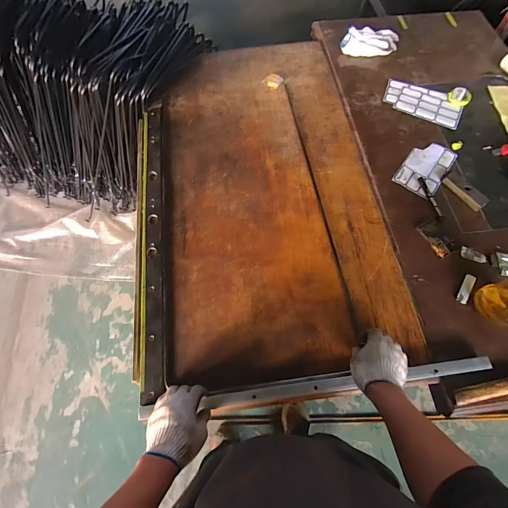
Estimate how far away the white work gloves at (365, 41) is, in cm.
110.7
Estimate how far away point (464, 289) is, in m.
0.725
